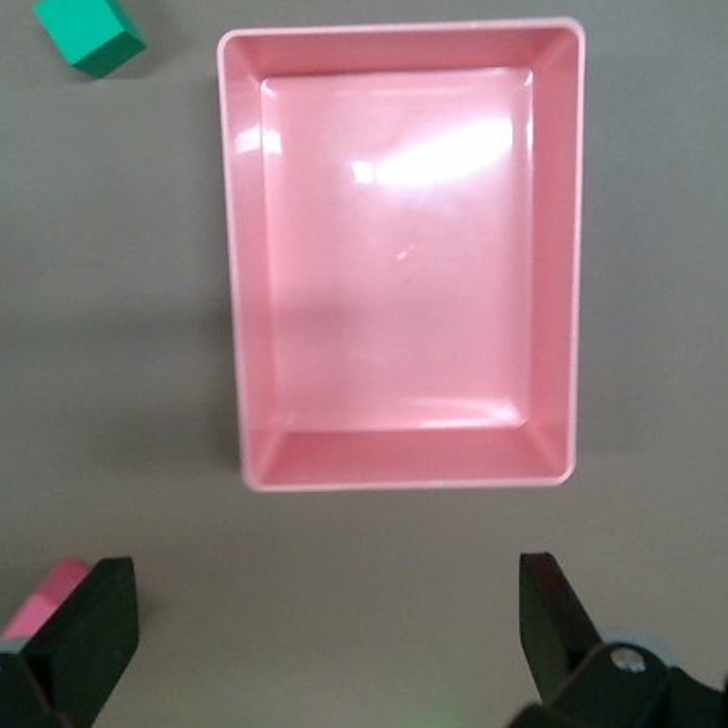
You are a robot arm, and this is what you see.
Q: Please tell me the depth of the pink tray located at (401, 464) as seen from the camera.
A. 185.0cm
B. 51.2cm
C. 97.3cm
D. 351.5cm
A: B.
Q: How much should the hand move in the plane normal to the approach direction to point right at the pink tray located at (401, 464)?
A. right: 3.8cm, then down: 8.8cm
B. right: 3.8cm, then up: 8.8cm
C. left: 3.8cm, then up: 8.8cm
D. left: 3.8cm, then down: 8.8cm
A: A.
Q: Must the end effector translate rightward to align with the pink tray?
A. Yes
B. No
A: A.
